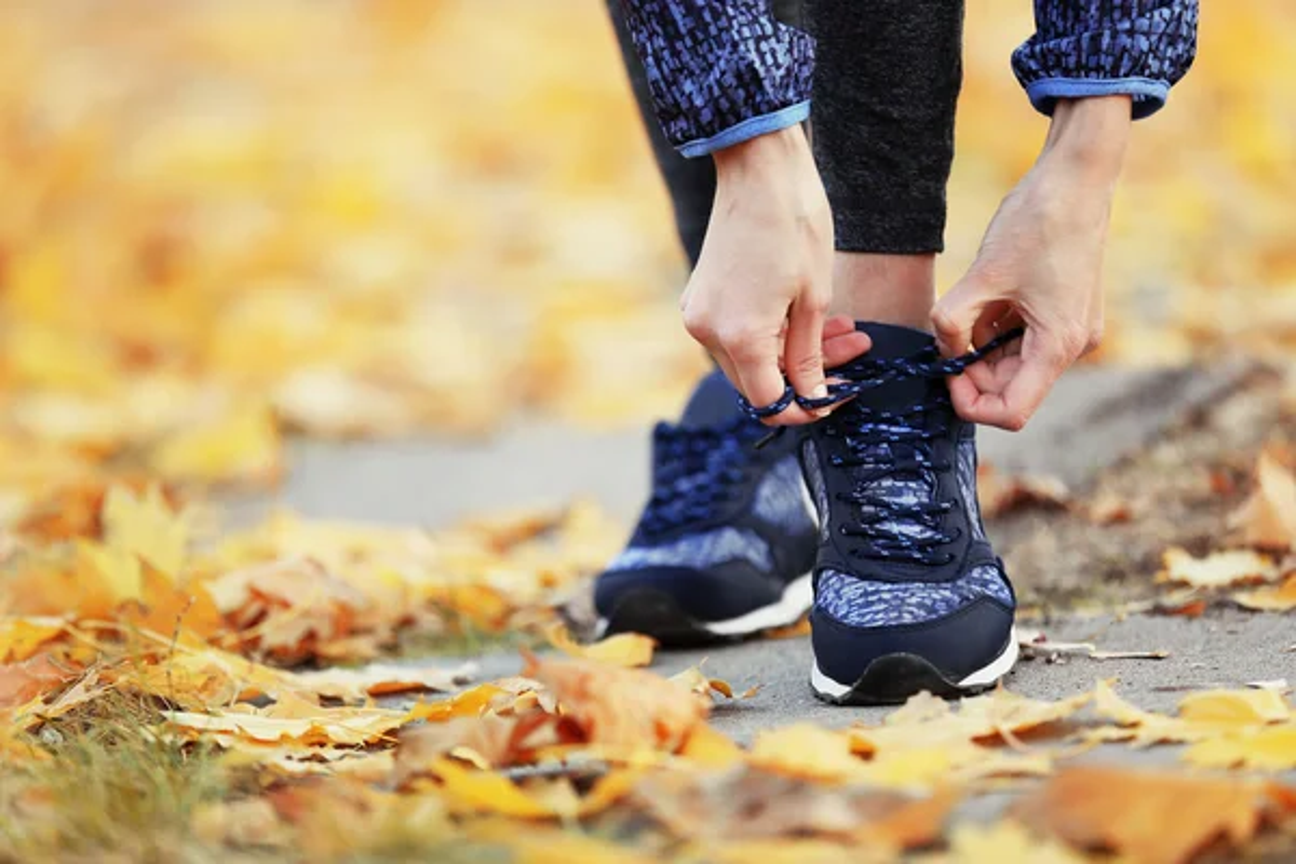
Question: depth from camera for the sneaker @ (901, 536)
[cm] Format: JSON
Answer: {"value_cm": 112.9}

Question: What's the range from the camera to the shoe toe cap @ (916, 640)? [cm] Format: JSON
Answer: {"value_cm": 108.0}

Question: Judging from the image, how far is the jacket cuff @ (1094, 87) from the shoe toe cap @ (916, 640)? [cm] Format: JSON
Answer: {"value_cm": 27.0}

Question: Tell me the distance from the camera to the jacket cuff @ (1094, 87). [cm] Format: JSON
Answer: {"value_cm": 106.4}

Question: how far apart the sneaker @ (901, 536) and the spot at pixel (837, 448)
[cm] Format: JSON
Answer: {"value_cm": 6.1}

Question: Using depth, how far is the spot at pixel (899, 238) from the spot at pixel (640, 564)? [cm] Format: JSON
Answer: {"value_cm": 25.8}

